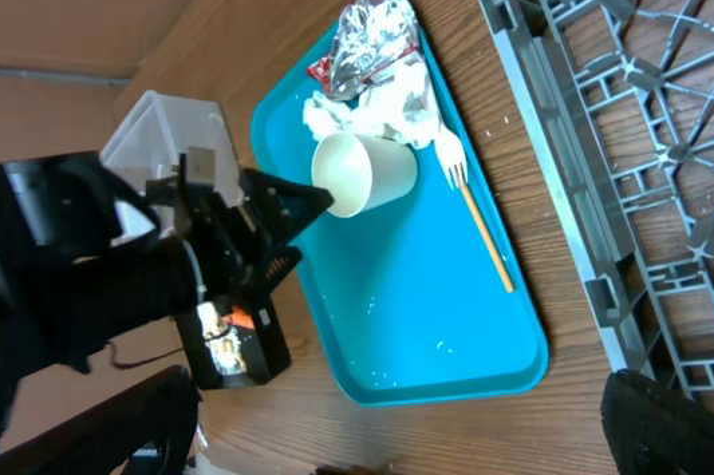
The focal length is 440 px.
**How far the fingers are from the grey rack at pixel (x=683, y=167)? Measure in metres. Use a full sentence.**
From the fingertips, the distance to the grey rack at pixel (x=683, y=167) comes to 0.289 m.

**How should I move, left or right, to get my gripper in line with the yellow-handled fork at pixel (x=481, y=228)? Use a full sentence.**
Relative to my fingers, the yellow-handled fork at pixel (x=481, y=228) is on my right.

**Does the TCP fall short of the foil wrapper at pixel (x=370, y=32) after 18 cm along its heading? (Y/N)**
Y

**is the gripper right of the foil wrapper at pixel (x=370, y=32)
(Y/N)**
Y

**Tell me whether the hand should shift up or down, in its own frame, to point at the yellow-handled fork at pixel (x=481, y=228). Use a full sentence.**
In the gripper's frame, pointing straight at the yellow-handled fork at pixel (x=481, y=228) requires the gripper to move down.

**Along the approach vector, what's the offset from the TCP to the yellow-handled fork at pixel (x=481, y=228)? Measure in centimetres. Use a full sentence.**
The yellow-handled fork at pixel (x=481, y=228) lies ahead of the gripper tips, along the gripper axis, by 29.3 cm.

